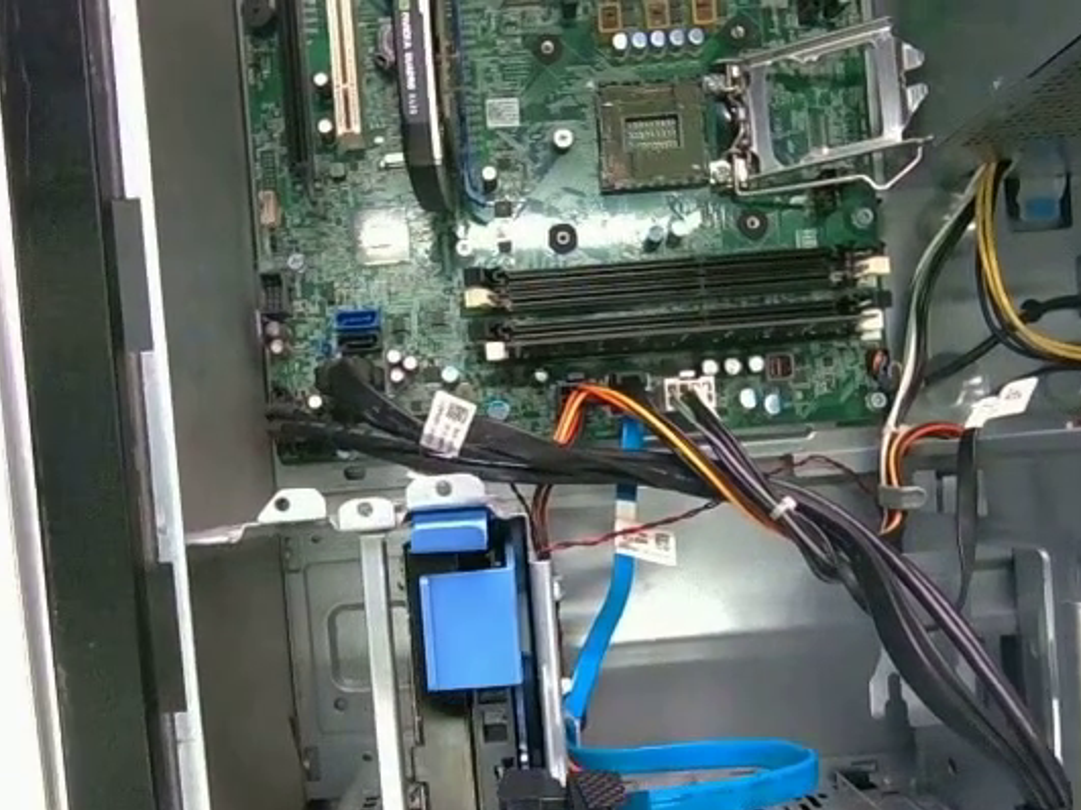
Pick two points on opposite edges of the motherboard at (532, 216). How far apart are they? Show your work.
Real span ≈ 24.5 cm
Edges: (255, 216), (878, 216)
Span in pixels = 878 - 255 = 623 px
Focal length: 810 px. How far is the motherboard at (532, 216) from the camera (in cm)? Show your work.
Distance = focal length × real span / span in pixels = 810 × 24.5 / 623 = 31.9 cm
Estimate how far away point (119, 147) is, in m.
0.167
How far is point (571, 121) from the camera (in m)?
0.317
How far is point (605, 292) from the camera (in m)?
0.311
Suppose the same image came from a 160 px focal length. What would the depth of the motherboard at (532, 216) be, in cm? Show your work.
Distance = focal length × real span / span in pixels = 160 × 24.5 / 623 = 6.3 cm
